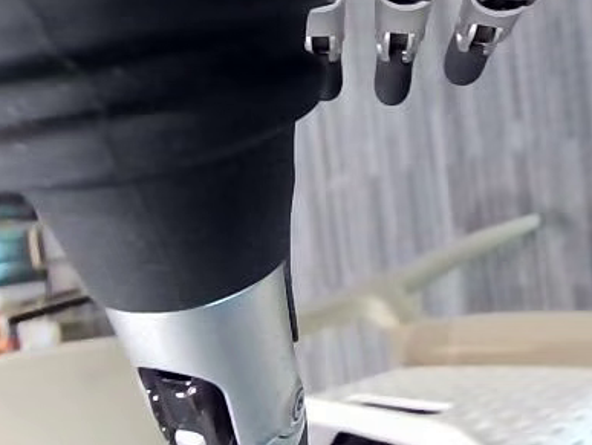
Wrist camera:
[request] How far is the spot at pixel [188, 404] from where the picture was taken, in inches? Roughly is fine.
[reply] 3 inches
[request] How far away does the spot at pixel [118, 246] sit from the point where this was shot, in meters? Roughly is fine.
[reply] 0.07 meters
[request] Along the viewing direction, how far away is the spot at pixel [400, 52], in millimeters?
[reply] 170 millimeters
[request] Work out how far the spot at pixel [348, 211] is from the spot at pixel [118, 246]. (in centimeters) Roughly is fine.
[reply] 111 centimeters
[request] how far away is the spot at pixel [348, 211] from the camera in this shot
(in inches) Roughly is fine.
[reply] 46 inches
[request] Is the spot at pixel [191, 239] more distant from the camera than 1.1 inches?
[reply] yes
